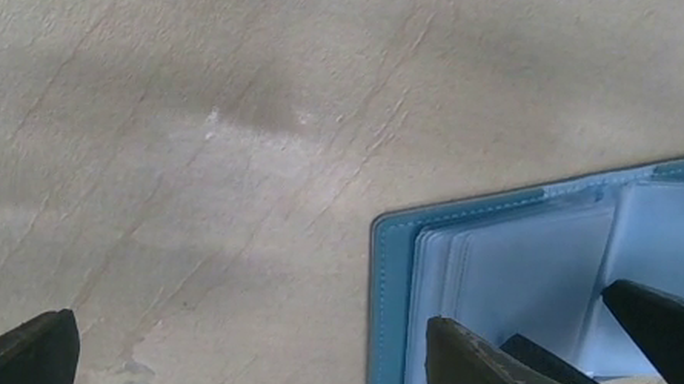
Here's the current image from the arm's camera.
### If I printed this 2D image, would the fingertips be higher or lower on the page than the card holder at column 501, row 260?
lower

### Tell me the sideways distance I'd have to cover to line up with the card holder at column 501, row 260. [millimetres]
right 79 mm

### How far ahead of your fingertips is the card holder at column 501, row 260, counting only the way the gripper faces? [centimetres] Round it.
5 cm

